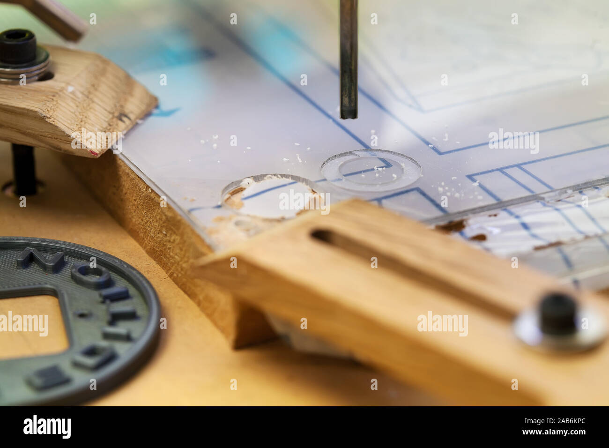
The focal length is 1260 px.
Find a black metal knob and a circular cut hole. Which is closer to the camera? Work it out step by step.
Black metal knob: at (558, 314), depth ≈ 26.9 cm
Circular cut hole: at (271, 197), depth ≈ 33.9 cm
Depths: 26.9 < 33.9
Closer to the camera: black metal knob
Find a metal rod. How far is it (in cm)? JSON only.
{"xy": [24, 170], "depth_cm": 38.1}
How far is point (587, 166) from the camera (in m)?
0.362
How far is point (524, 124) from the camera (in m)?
0.385
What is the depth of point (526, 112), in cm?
39.3
